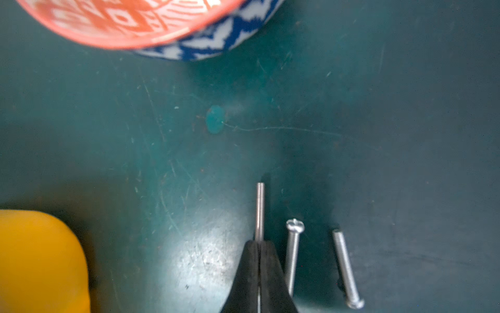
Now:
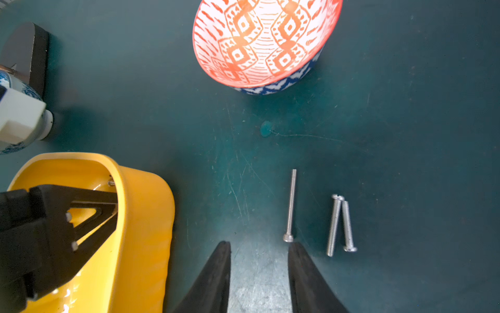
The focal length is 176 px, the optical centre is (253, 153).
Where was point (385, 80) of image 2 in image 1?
[410, 22]
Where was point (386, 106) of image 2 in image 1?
[410, 69]
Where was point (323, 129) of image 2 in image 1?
[309, 115]
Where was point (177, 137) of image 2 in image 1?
[68, 142]
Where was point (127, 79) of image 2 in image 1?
out of view
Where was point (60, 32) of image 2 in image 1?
out of view
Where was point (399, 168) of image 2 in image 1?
[425, 174]
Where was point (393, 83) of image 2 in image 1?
[424, 27]
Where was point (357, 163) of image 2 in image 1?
[364, 170]
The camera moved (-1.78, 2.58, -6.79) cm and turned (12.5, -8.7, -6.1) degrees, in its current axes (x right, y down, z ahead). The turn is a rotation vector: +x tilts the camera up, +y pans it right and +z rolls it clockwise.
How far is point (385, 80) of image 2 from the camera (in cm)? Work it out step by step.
In image 1: (410, 22)
Lens distortion: small, but non-square pixels can throw off triangulation
Depth by eye ≈ 15.1 cm
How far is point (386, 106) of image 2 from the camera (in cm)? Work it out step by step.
In image 1: (410, 69)
Lens distortion: small, but non-square pixels can throw off triangulation
Depth by eye ≈ 14.7 cm
